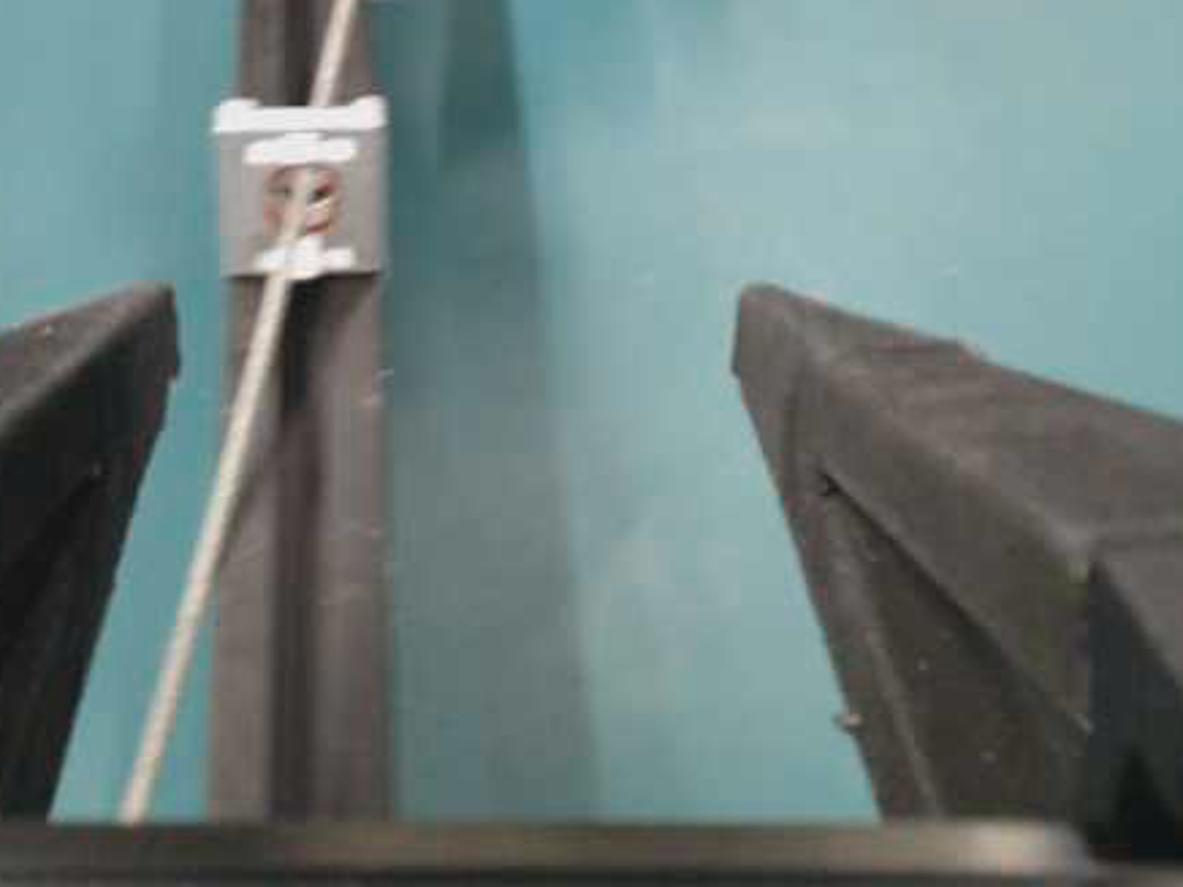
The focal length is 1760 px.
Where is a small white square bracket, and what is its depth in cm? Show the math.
Pixel: (264, 142)
Edge pixels: (217, 191), (383, 185)
Size in pixels = sqrt((383 - 217)^2 + (191 - 185)^2) = 166 px
True size: about 2.0 cm
Depth = focal length * true size / size in pixels = 1760 * 2.0 / 166 = 21.2 cm
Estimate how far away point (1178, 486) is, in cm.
9.9
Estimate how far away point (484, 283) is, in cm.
27.4
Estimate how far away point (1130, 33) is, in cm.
32.3
